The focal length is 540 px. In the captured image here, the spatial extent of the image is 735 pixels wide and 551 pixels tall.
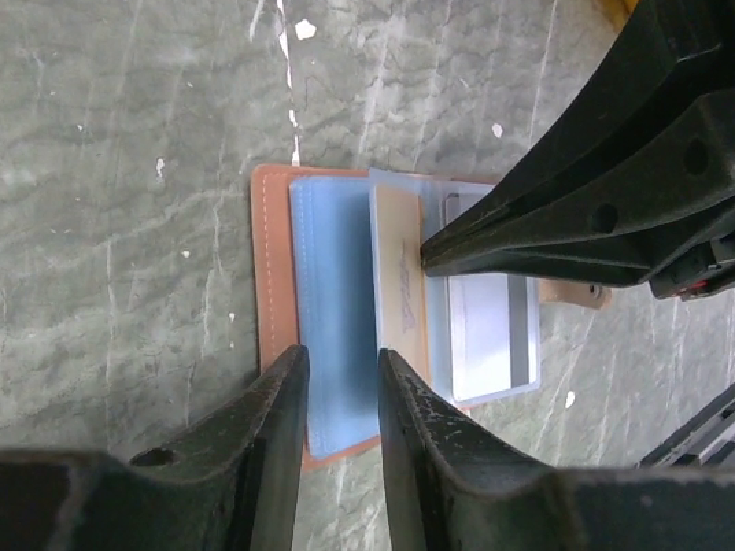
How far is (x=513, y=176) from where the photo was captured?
0.179 meters

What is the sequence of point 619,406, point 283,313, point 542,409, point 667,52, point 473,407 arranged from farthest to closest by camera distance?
point 619,406, point 542,409, point 473,407, point 283,313, point 667,52

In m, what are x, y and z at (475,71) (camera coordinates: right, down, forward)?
(0.049, -0.093, 0.249)

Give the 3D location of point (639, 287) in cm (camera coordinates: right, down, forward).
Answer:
(18.5, 0.8, 37.0)

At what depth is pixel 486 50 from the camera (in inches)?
9.99

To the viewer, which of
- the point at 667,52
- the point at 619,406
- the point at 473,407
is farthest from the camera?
the point at 619,406

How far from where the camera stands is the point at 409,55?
0.221 meters

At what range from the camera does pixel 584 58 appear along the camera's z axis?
0.313m

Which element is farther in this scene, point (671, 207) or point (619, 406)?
point (619, 406)

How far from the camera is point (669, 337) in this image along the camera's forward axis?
16.00 inches

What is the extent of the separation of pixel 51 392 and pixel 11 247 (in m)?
0.039

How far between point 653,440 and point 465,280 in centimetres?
26.6

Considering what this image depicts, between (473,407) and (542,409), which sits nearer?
(473,407)

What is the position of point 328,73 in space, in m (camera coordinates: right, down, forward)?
(-0.014, -0.073, 0.194)

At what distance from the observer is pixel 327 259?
0.597 ft

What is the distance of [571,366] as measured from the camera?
31.2cm

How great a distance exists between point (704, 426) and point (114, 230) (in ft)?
1.651

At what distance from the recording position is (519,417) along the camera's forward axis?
0.915ft

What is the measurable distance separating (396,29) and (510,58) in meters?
0.077

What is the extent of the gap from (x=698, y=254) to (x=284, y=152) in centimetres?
13.4

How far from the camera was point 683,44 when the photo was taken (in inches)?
4.91

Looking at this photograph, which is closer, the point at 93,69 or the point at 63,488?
the point at 63,488

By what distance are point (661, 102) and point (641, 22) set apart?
20mm
